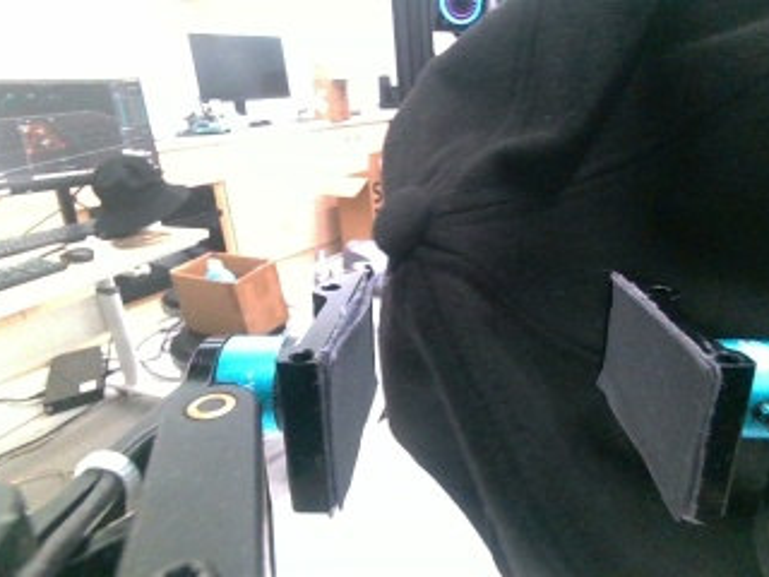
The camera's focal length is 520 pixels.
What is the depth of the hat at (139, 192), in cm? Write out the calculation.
True size: about 19.3 cm
Endpoints: (136, 157), (143, 227)
Size in pixels = sqrt((143 - 136)^2 + (227 - 157)^2) = 70 px
Distance = focal length * true size / size in pixels = 520 * 19.3 / 70 = 143.4 cm
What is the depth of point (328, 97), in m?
3.188
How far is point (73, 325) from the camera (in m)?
1.704
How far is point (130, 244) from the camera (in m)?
1.537
